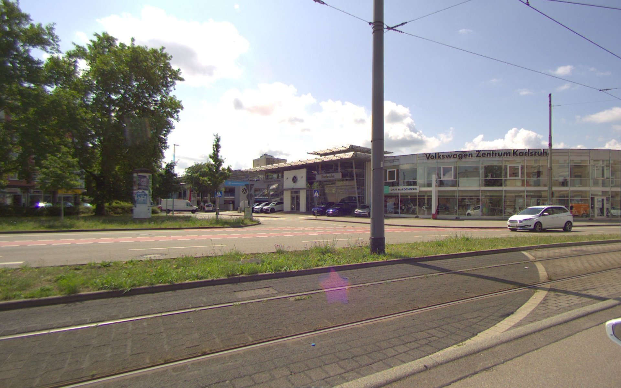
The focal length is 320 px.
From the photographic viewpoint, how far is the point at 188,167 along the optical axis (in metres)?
74.0

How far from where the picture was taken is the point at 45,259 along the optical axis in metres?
8.03

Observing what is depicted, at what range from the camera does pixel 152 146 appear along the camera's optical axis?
35.4 meters

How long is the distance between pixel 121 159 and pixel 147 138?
939 centimetres

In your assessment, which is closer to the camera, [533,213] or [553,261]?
[553,261]

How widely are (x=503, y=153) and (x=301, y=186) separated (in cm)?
2478

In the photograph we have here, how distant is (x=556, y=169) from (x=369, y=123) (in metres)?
35.3

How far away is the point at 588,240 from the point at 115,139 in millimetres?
34279

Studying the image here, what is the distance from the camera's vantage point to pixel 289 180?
49.4 m

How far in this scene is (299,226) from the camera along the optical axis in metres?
20.2

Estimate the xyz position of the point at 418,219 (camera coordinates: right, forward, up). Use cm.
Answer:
(1001, 3030, -207)

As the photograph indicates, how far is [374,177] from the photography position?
8604 mm

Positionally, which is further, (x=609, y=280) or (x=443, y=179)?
(x=443, y=179)

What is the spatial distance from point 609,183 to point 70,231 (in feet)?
156

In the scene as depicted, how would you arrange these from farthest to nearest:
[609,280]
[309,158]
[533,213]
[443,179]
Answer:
[309,158] → [443,179] → [533,213] → [609,280]

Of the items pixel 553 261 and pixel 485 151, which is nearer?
pixel 553 261

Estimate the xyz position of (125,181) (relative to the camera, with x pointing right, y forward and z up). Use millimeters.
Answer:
(-19520, 33243, 1526)

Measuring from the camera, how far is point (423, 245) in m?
9.65

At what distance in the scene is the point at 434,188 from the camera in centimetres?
3518

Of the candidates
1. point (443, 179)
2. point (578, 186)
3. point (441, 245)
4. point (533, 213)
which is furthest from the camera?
point (443, 179)

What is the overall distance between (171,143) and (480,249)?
125ft

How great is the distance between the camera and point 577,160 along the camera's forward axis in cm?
3492

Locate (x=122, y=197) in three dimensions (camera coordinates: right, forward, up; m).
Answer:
(-19.69, 32.92, -0.11)
